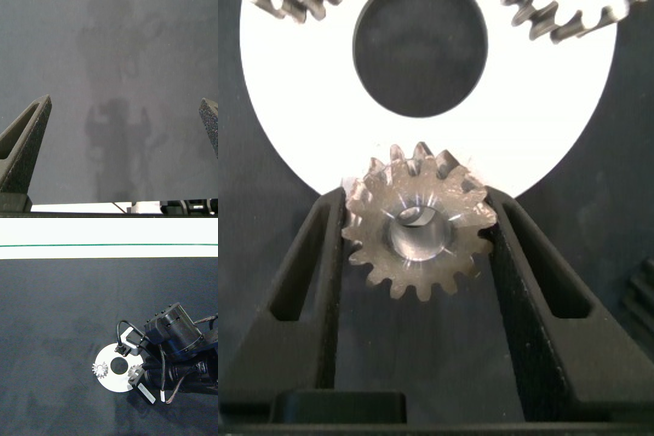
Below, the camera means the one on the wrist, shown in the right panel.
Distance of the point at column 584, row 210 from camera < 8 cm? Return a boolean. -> False
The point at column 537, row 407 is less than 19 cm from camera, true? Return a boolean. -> True
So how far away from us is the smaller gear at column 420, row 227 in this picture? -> Approx. 10.7 cm.
